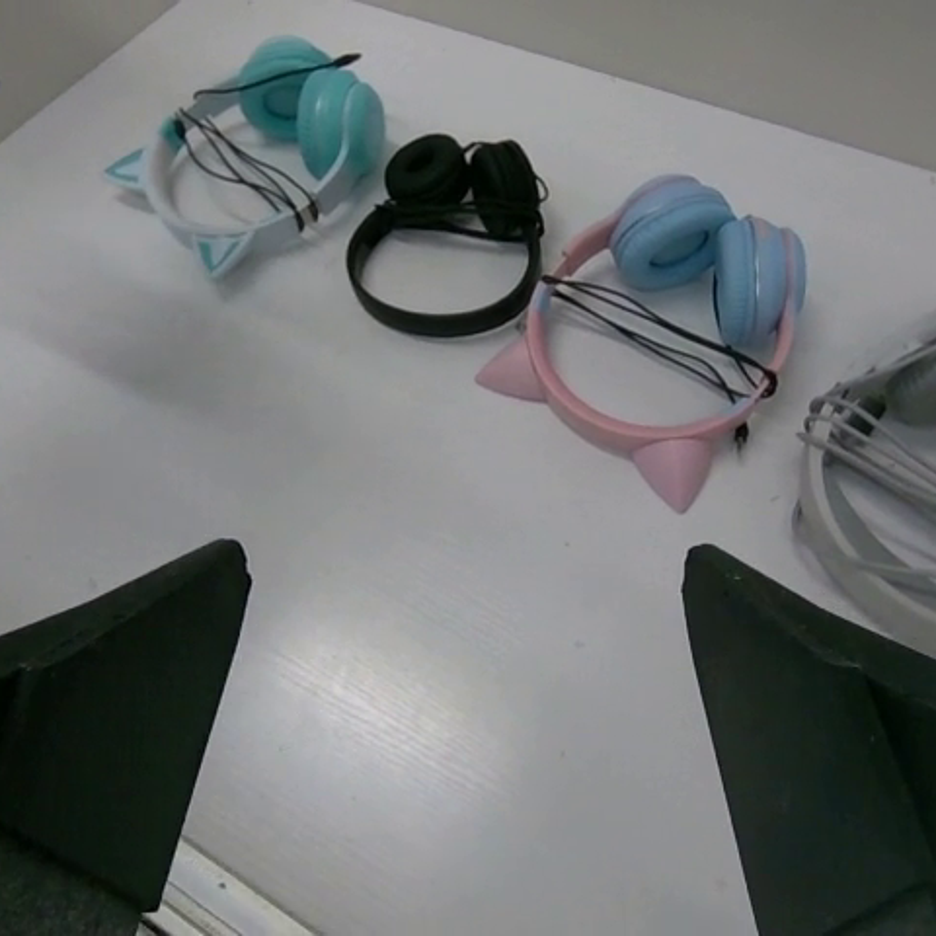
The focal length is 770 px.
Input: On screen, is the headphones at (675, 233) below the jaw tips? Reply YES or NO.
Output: NO.
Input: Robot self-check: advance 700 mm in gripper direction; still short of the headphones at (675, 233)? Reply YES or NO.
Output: NO.
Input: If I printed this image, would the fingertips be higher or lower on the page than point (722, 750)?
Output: Higher.
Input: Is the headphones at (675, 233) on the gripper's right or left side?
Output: Right.
